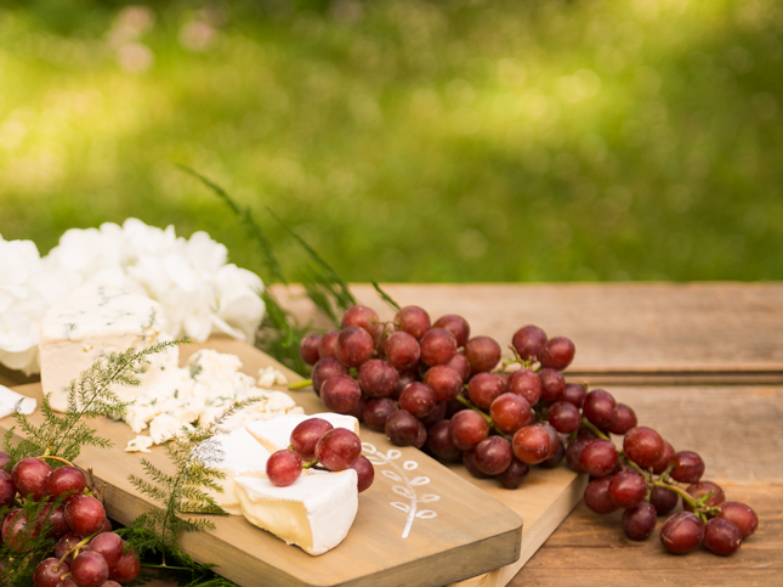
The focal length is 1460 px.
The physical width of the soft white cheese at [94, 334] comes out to 6.9 cm.
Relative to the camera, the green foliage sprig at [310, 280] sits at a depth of 97.1 cm.
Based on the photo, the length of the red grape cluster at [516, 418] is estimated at 25.2 cm.
